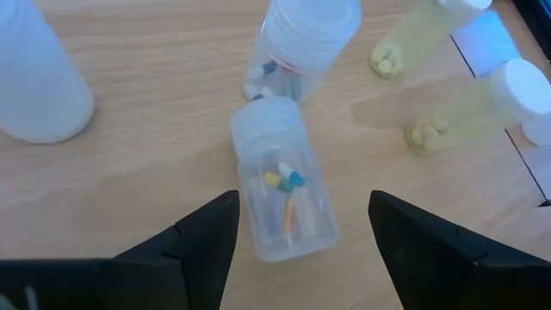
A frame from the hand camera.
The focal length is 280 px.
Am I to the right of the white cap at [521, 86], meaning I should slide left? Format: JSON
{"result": false}

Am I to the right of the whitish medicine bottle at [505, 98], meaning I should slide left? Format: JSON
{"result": false}

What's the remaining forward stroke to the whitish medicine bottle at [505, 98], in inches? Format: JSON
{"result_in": 0.8}

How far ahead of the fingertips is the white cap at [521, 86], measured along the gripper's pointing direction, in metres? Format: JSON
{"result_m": 0.021}

